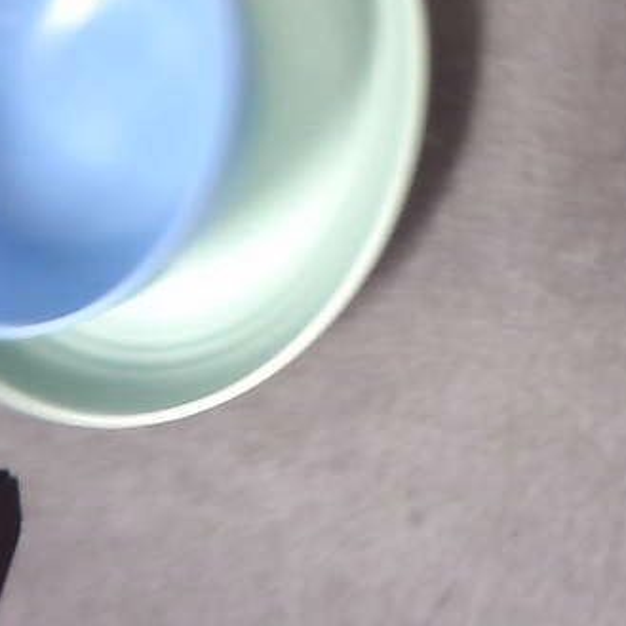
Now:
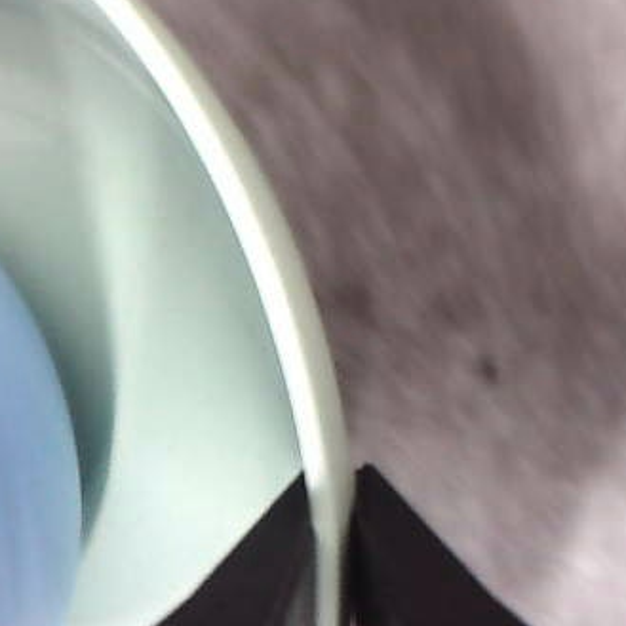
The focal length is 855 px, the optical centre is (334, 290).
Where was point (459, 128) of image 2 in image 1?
out of view
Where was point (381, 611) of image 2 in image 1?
on the gripper
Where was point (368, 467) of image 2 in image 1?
on the gripper
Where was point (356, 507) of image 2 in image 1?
on the gripper
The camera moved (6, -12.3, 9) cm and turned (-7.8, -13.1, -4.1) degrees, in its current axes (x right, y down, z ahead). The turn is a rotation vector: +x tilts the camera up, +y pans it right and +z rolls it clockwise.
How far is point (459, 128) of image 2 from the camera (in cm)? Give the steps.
Match in image 1: out of view, so can't triangulate
Estimated depth ≈ 13.3 cm
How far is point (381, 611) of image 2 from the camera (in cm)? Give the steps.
Match in image 1: it moves with the camera, so can't triangulate
Estimated depth ≈ 9.4 cm
